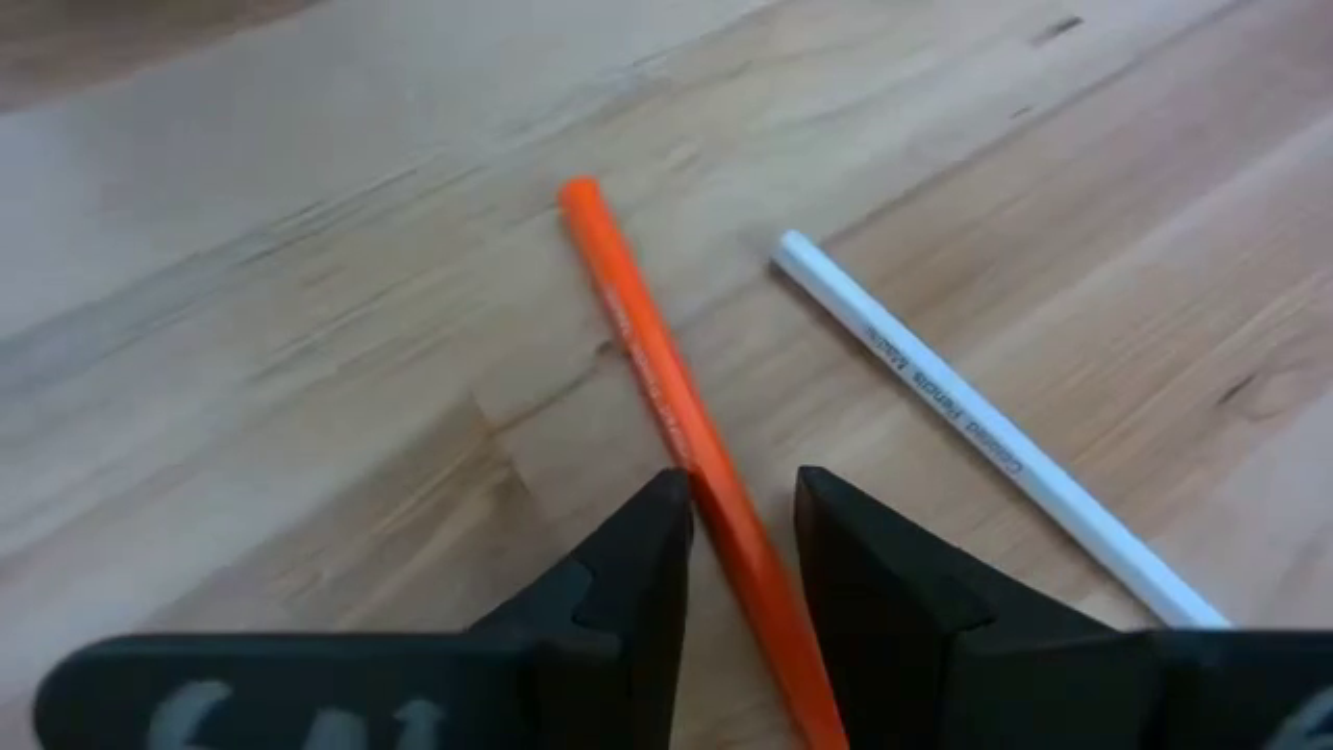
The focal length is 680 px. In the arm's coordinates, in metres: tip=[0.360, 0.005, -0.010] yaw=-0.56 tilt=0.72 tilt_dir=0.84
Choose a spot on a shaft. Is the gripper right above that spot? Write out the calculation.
Shaft: at (719, 501)
Going straight down, the gripper lands at: (735, 498)
Offset right in the picture ≈ -0.002 m
Offset up in the picture ≈ 0.000 m
Picture right, in the arm's axes = (cos(yaw), sin(yaw)) = (cos(-0.56), sin(-0.56)) = (0.847, -0.531)
Picture up, in the arm's axes = (-sin(yaw), cos(yaw)) = (0.531, 0.847)
Move = offset right · picture right + offset up · picture up = -0.002 · (0.847, -0.531) + 0.000 · (0.531, 0.847) = (-0.002, 0.001) m
New position = tip + move = (0.360, 0.005) + (-0.002, 0.001) = (0.358, 0.006) m
Length of the move = √((-0.002)² + 0.001²) = 0.002 m
Lined up (within 0.02 m)? 0.002 < 0.02, so yes
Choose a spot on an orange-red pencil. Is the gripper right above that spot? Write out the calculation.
Orange-red pencil: at (650, 353)
Going straight down, the gripper lands at: (735, 498)
Offset right in the picture ≈ -0.014 m
Offset up in the picture ≈ 0.024 m
Picture right, in the arm's axes = (cos(yaw), sin(yaw)) = (cos(-0.56), sin(-0.56)) = (0.847, -0.531)
Picture up, in the arm's axes = (-sin(yaw), cos(yaw)) = (0.531, 0.847)
Move = offset right · picture right + offset up · picture up = -0.014 · (0.847, -0.531) + 0.024 · (0.531, 0.847) = (0.001, 0.028) m
New position = tip + move = (0.360, 0.005) + (0.001, 0.028) = (0.361, 0.033) m
Length of the move = √(0.001² + 0.028²) = 0.028 m
Lined up (within 0.02 m)? 0.028 ≥ 0.02, so no
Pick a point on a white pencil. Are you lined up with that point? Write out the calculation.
White pencil: at (977, 428)
Going straight down, the gripper lands at: (735, 498)
Offset right in the picture ≈ 0.045 m
Offset up in the picture ≈ 0.014 m
Picture right, in the arm's axes = (cos(yaw), sin(yaw)) = (cos(-0.56), sin(-0.56)) = (0.847, -0.531)
Picture up, in the arm's axes = (-sin(yaw), cos(yaw)) = (0.531, 0.847)
Move = offset right · picture right + offset up · picture up = 0.045 · (0.847, -0.531) + 0.014 · (0.531, 0.847) = (0.046, -0.012) m
New position = tip + move = (0.360, 0.005) + (0.046, -0.012) = (0.406, -0.007) m
Length of the move = √(0.046² + (-0.012)²) = 0.048 m
Lined up (within 0.02 m)? 0.048 ≥ 0.02, so no
